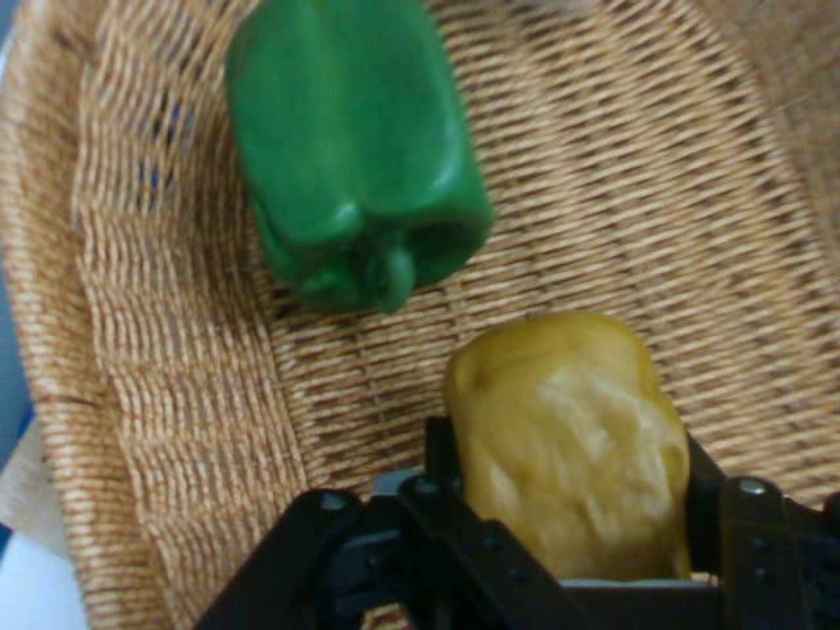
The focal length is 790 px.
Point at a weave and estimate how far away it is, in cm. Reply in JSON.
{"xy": [656, 197], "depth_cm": 26.4}
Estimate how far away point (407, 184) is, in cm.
20.2
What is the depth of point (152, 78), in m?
0.249
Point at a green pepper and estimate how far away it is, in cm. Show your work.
Pixel: (353, 151)
Endpoints: (246, 179), (466, 118)
Size in the image = √((466 − 246)² + (179 − 118)²) = 228 px
True size ≈ 5.9 cm
Distance from the camera = focal length × true size ÷ size in the image = 790 × 5.9 ÷ 228 = 20.4 cm
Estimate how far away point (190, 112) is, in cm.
26.2
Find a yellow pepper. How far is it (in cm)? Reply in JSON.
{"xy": [571, 439], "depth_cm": 15.2}
